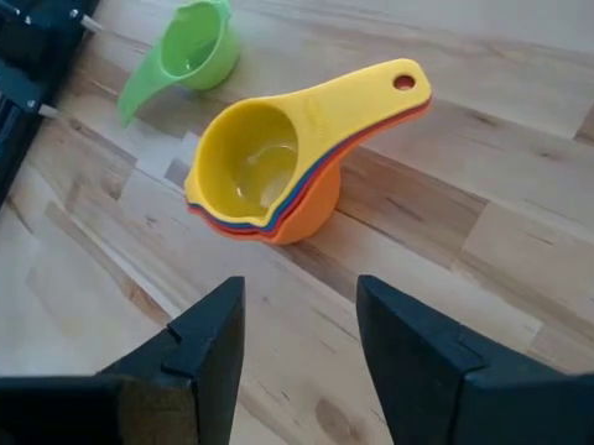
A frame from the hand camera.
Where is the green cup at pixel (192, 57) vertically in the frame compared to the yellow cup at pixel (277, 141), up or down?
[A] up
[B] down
[A]
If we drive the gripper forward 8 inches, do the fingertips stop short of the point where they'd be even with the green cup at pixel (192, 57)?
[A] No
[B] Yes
[B]
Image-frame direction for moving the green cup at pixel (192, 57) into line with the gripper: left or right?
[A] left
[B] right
[B]
